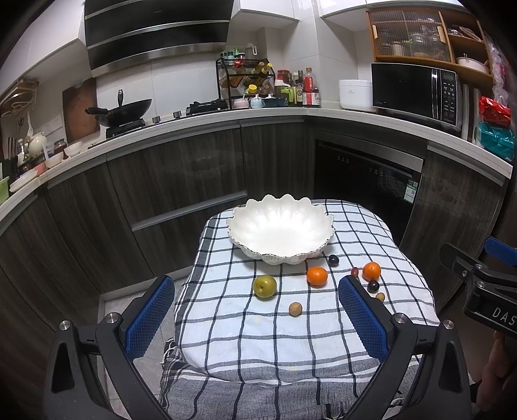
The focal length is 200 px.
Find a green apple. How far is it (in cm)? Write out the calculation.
Location: (264, 285)
Edges: (252, 286), (276, 286)
Apparent size = 276 - 252 = 24 px
True size: about 4.8 cm
Depth = focal length * true size / apparent size = 200 * 4.8 / 24 = 40.0 cm
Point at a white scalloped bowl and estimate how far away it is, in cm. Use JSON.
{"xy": [286, 229], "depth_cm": 58.4}
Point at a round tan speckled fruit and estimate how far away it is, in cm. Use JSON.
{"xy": [295, 308], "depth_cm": 34.0}
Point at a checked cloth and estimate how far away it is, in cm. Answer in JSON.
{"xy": [237, 358], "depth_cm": 27.3}
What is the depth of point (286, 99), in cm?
94.5
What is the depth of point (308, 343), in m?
0.29
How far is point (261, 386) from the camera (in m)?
0.23
